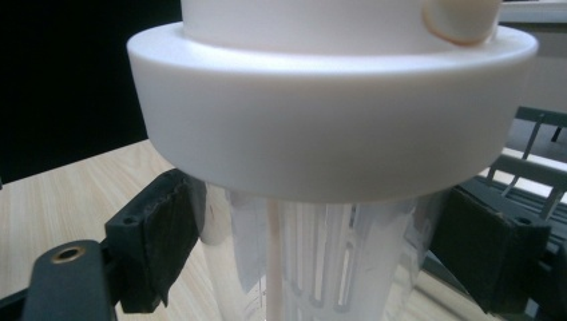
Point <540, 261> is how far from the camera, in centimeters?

around 6.4 centimeters

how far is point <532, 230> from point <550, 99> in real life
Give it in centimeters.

around 153.3 centimeters

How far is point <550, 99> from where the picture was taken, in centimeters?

around 116.8 centimeters

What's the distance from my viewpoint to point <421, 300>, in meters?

around 0.195 meters

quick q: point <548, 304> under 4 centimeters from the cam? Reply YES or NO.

NO

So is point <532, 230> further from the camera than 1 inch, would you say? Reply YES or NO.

YES

